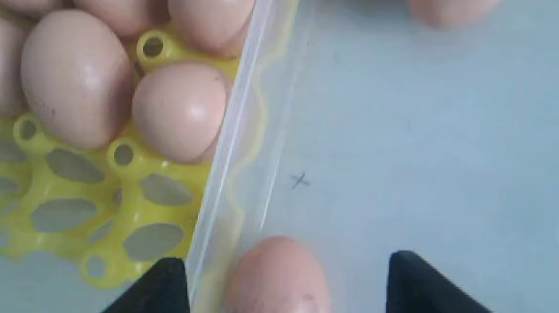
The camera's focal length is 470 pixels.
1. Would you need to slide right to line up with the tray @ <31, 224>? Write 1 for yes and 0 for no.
0
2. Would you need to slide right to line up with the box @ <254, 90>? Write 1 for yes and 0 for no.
0
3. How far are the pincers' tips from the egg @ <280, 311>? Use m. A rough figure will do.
approx 0.06 meters
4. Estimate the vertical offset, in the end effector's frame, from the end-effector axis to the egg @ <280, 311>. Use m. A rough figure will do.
It's 0.04 meters down.
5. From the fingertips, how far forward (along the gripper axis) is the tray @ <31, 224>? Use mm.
Approx. 88 millimeters.
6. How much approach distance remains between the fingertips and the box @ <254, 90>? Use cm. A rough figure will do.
Estimated 9 centimeters.
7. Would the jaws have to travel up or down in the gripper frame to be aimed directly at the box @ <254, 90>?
The gripper should go up.
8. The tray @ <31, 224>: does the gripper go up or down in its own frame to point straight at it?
Go down.
